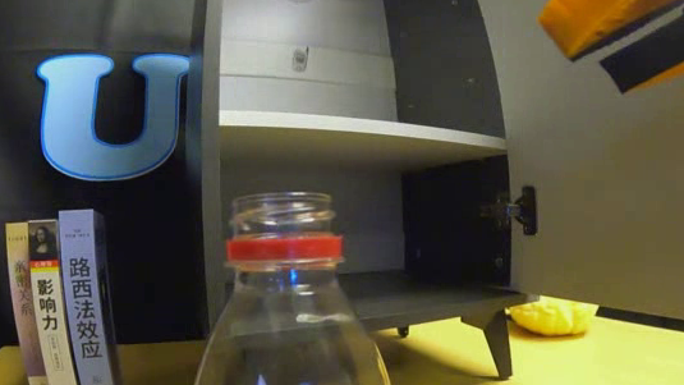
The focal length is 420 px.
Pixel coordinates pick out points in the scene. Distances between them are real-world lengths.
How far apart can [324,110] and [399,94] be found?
153 millimetres

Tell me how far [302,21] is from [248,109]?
235mm

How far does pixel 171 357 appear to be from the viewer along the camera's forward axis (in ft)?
1.909

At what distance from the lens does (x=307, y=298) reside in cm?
9.5

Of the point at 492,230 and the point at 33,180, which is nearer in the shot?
the point at 492,230

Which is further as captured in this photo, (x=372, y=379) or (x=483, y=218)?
(x=483, y=218)

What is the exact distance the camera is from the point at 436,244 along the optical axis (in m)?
0.616

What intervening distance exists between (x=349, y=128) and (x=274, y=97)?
1.036ft

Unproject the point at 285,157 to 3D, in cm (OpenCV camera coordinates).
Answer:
(-7.1, -5.1, 51.9)

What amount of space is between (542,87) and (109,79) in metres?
0.744

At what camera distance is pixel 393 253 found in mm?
691

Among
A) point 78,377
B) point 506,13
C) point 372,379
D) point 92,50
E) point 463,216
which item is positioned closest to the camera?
point 372,379

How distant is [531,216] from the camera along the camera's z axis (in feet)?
1.446

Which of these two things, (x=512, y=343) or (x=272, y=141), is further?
(x=512, y=343)

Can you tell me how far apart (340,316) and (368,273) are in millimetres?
572

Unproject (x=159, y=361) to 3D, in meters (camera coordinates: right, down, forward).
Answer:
(-0.292, 0.301, 0.554)

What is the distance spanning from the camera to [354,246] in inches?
26.16

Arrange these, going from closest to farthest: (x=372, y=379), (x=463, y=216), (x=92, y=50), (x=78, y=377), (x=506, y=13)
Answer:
1. (x=372, y=379)
2. (x=78, y=377)
3. (x=506, y=13)
4. (x=463, y=216)
5. (x=92, y=50)

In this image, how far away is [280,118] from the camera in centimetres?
35.7

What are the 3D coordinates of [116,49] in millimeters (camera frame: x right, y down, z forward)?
(-445, -360, 711)

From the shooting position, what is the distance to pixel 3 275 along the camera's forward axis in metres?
0.564

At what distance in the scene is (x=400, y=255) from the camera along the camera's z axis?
2.284 ft

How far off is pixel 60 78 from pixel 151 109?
0.701 feet
